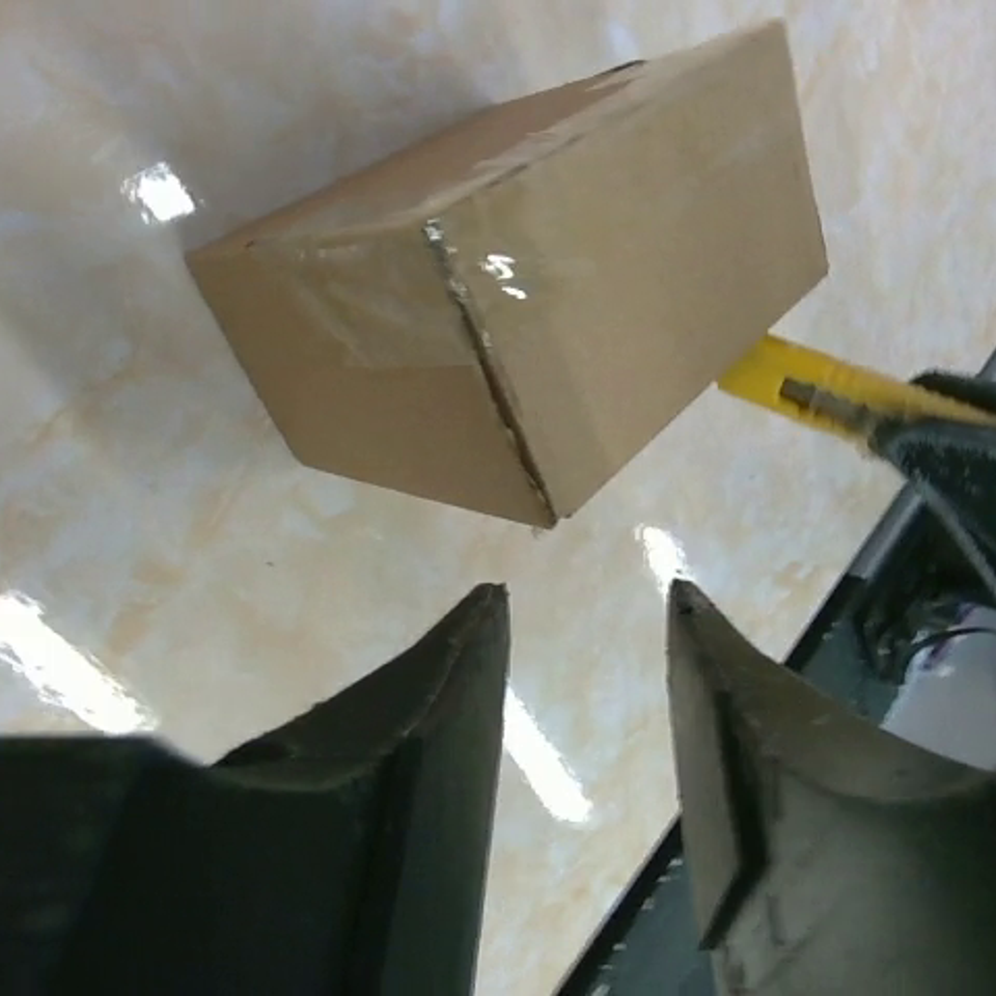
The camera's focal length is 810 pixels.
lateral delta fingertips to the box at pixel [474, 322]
Left 0.018m

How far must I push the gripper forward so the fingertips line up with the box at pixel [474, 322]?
Approximately 0.026m

